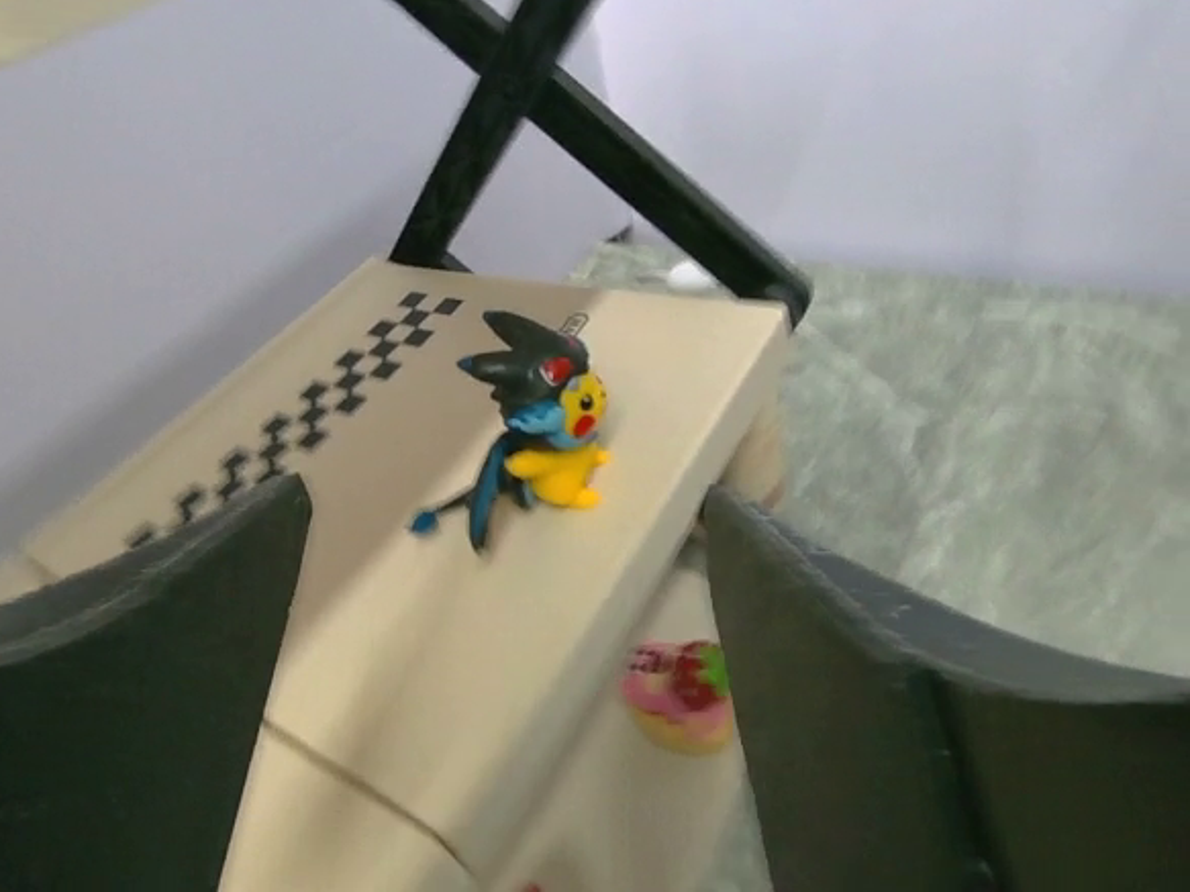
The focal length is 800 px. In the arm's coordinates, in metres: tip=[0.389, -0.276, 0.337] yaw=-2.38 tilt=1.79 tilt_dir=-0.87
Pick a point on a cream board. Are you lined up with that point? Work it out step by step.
Cream board: at (443, 668)
Going straight down, the gripper lands at: (613, 745)
Offset right in the image ≈ -0.049 m
Offset up in the image ≈ 0.030 m
Image right, in the arm's axes = (cos(yaw), sin(yaw)) = (cos(-2.38), sin(-2.38)) = (-0.724, -0.690)
Image up, in the arm's axes = (-sin(yaw), cos(yaw)) = (0.690, -0.724)
Move = offset right × image right + offset up × image up = -0.049 × (-0.724, -0.690) + 0.030 × (0.690, -0.724) = (0.056, 0.012) m
Goal = tip + move = (0.389, -0.276) + (0.056, 0.012) = (0.445, -0.264) m
Length of the move = √(0.056² + 0.012²) = 0.057 m
Lined up (within 0.02 m)? 0.057 ≥ 0.02, so no
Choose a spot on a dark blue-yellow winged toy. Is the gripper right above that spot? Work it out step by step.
Dark blue-yellow winged toy: at (548, 392)
Going straight down, the gripper lands at: (613, 745)
Offset right in the image ≈ -0.002 m
Offset up in the image ≈ 0.082 m
Image right, in the arm's axes = (cos(yaw), sin(yaw)) = (cos(-2.38), sin(-2.38)) = (-0.724, -0.690)
Image up, in the arm's axes = (-sin(yaw), cos(yaw)) = (0.690, -0.724)
Move = offset right × image right + offset up × image up = -0.002 × (-0.724, -0.690) + 0.082 × (0.690, -0.724) = (0.058, -0.058) m
Goal = tip + move = (0.389, -0.276) + (0.058, -0.058) = (0.447, -0.334) m
Length of the move = √(0.058² + (-0.058)²) = 0.082 m
Lined up (within 0.02 m)? 0.082 ≥ 0.02, so no
